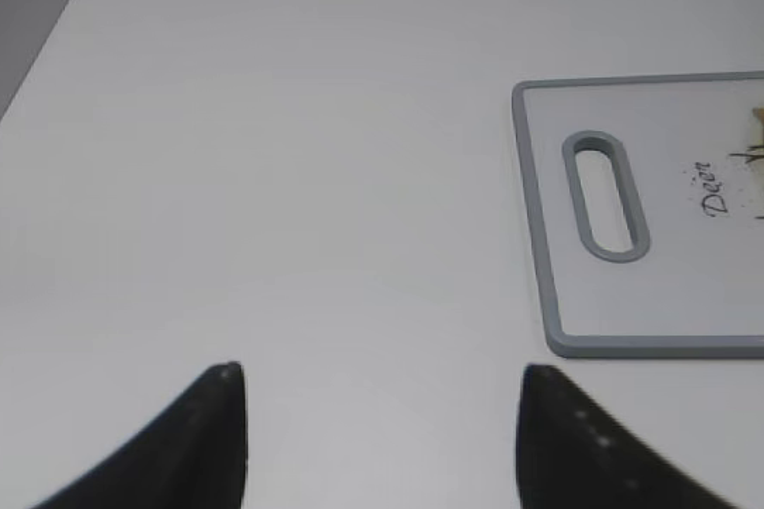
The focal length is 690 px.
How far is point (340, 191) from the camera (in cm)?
46.3
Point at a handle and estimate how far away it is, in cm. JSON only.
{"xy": [594, 140], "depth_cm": 46.7}
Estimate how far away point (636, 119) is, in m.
0.476
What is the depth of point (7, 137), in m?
0.527
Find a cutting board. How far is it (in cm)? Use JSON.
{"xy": [704, 279], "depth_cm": 38.9}
